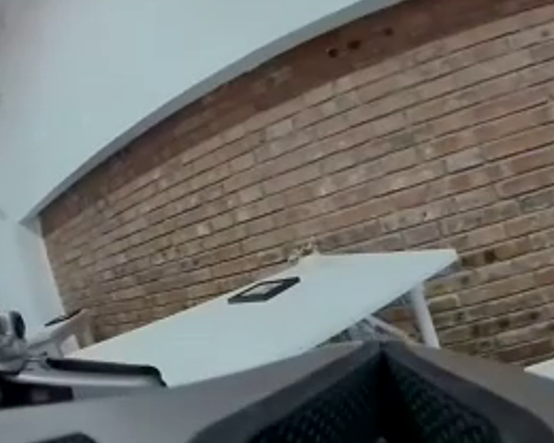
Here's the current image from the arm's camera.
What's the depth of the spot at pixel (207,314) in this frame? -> ~79.9 cm
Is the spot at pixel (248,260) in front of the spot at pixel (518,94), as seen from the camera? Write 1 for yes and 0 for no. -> 0
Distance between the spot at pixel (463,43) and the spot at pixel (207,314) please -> ~100.1 cm
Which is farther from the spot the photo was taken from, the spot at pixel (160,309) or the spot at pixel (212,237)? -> The spot at pixel (160,309)
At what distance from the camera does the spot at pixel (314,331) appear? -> ~43.6 cm
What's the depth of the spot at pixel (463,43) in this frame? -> ~71.4 cm
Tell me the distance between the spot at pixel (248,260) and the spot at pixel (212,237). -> ~18.3 cm
